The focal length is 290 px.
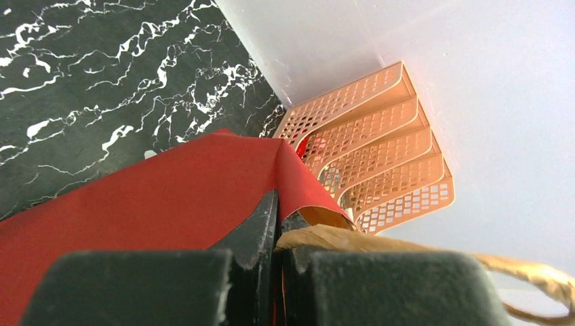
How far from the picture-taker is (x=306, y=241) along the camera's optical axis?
0.291 ft

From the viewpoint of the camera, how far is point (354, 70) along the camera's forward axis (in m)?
0.617

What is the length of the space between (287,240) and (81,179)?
1.123ft

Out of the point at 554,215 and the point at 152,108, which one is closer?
the point at 152,108

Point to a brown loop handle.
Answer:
(380, 241)

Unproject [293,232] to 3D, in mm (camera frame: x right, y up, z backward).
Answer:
(4, -22, -96)

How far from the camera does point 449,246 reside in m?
0.843

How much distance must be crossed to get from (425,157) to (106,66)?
2.088ft

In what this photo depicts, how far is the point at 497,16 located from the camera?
478 millimetres

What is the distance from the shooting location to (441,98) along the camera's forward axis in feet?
1.947

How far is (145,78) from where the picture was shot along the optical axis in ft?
1.414

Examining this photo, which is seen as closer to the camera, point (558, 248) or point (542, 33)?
point (542, 33)

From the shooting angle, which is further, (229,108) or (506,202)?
(506,202)

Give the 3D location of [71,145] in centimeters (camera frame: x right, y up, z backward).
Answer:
(-24.6, 2.4, -33.8)

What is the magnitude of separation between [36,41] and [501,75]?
2.336 feet

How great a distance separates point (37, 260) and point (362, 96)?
1.659ft

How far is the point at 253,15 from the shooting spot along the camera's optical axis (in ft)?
1.999

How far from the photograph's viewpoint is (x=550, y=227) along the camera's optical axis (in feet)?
2.254
